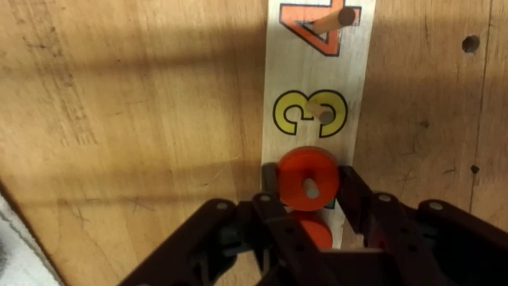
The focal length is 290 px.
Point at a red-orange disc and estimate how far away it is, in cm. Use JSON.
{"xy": [307, 163], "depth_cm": 16.8}
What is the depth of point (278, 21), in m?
0.157
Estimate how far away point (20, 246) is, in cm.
18.8
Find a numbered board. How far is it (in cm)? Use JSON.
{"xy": [316, 62], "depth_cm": 16.3}
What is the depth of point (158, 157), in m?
0.180
